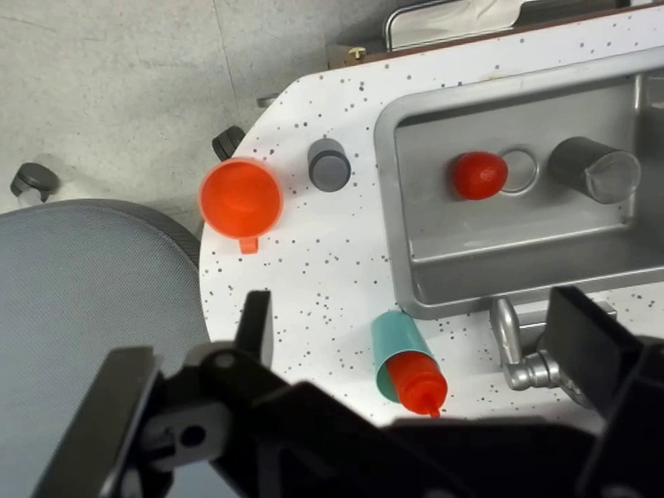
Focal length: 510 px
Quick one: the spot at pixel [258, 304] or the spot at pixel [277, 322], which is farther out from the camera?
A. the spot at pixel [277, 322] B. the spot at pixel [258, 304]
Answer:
A
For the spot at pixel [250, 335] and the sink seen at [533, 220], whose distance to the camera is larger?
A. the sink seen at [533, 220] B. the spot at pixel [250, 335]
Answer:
A
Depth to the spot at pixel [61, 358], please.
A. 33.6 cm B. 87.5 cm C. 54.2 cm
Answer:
C
